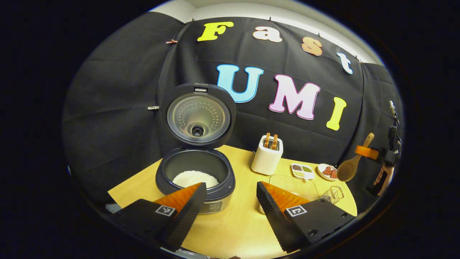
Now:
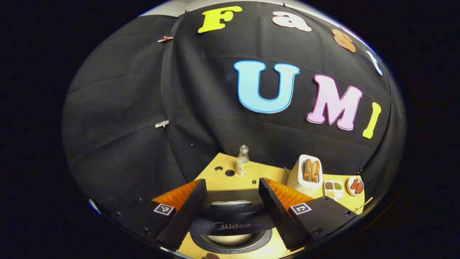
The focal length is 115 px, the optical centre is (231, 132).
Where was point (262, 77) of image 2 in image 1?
[235, 76]
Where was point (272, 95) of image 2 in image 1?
[242, 89]
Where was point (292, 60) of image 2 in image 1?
[259, 64]
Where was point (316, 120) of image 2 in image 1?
[277, 109]
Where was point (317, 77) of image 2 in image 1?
[277, 76]
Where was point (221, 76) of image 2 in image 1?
[206, 75]
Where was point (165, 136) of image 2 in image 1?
[154, 118]
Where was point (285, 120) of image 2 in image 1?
[251, 109]
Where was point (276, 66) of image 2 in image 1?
[246, 68]
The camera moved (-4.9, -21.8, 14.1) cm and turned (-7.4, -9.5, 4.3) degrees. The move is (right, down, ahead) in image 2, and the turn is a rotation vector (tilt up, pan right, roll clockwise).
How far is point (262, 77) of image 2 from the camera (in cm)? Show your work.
Same point in image 1: (235, 76)
Lens distortion: too large to triangulate
Depth ~ 50.1 cm
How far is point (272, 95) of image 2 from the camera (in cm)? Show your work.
Same point in image 1: (242, 89)
Lens distortion: too large to triangulate
Depth ~ 52.4 cm
